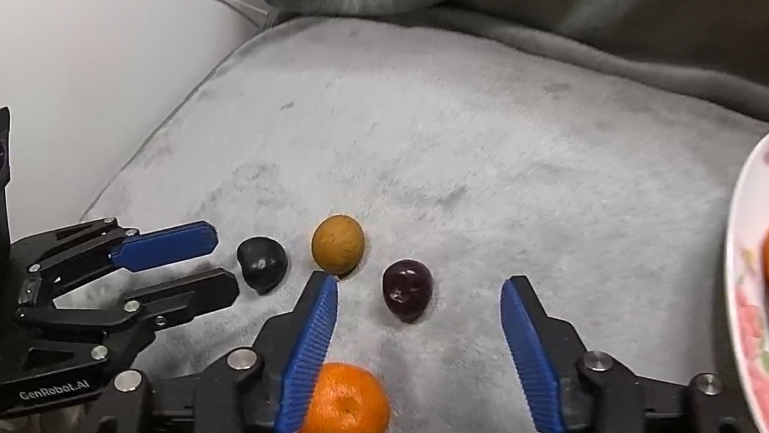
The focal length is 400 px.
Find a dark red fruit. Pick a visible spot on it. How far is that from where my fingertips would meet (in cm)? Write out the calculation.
Where the fingertips would meet: pixel (418, 292), depth ≈ 12.9 cm
Dark red fruit: pixel (408, 288), depth ≈ 15.3 cm
Ahead = object depth - fingertip depth = 15.3 - 12.9 = 2.4 cm
Right of the fingertips ≈ -0.4 cm
Down from the fingertips ≈ 0.5 cm
Distance = √(ahead² + right² + down²) = √(2.4² + (-0.4)² + 0.5²) = 2.5 cm
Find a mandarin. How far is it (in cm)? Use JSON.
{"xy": [345, 411], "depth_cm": 11.9}
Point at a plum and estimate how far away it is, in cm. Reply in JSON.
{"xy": [262, 264], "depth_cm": 18.3}
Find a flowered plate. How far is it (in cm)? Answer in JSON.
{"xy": [756, 188], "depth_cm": 11.8}
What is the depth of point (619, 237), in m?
0.154
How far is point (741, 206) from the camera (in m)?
0.114
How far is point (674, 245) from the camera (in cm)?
14.3
